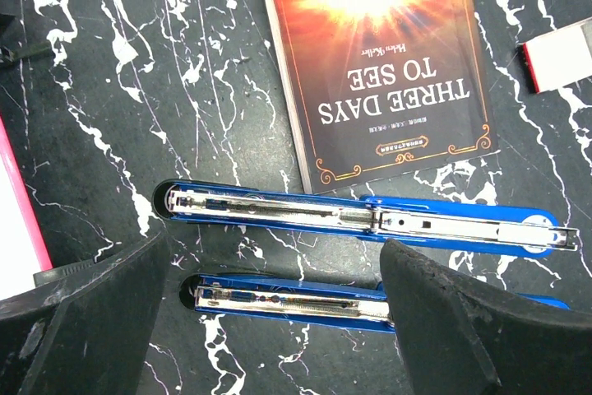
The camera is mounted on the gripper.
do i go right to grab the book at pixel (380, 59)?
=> yes
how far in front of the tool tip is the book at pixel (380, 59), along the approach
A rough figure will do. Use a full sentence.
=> Only counting the approach direction, the book at pixel (380, 59) is forward of the fingertip plane by 15cm.
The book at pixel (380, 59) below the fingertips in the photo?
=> No.
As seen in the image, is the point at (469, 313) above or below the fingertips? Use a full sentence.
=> The point at (469, 313) appears below the fingertips in the image.
